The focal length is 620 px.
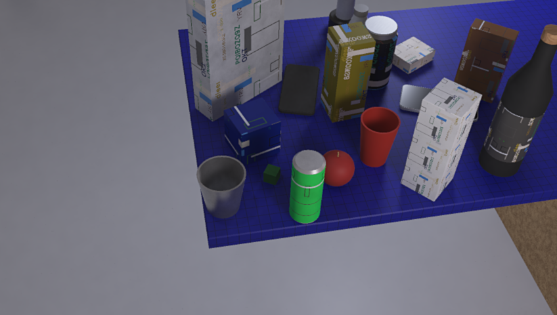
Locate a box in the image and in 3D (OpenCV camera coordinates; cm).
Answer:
(439,138), at (26.3, -3.2, 100.6)

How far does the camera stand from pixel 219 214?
105.2 centimetres

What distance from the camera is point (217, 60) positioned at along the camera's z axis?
113.6 cm

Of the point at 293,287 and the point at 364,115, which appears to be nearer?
the point at 364,115

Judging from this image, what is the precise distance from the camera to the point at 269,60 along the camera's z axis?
125.1cm

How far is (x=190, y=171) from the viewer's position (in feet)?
7.714

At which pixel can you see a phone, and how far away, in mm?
(299, 90), 1291 mm

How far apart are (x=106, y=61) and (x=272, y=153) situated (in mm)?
1857

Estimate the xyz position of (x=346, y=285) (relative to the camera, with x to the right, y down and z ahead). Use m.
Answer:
(0.223, 0.422, 2.024)

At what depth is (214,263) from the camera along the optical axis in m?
2.069

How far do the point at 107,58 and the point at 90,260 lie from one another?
1111 millimetres

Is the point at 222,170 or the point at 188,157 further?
the point at 188,157

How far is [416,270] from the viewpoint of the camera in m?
2.074

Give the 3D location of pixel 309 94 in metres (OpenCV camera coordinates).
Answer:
(0.065, -0.132, 1.283)

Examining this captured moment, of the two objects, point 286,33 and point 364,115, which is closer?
point 364,115

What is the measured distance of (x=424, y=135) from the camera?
1.024 m

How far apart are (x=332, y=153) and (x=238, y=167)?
0.172m

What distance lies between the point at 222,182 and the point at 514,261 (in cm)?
140.4

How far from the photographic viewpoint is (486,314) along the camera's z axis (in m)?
1.965

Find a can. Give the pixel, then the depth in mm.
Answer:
[307, 186], 984 mm
